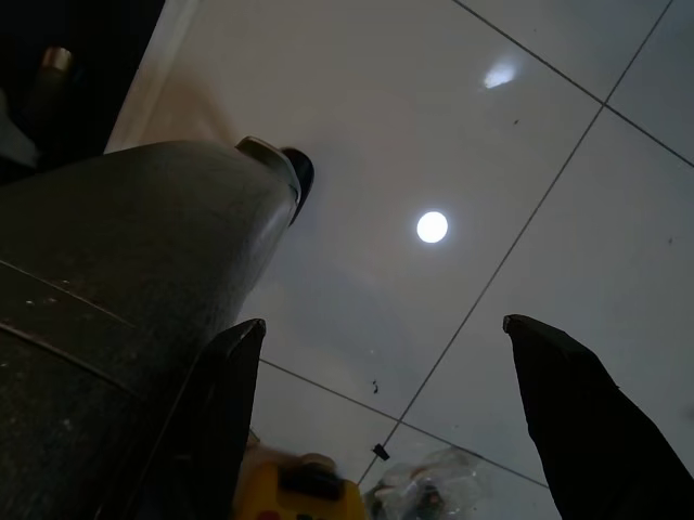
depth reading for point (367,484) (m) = 0.730
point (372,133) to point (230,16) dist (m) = 0.224
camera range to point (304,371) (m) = 0.670
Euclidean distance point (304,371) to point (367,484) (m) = 0.236
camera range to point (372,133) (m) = 0.587
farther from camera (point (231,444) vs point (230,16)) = point (230,16)
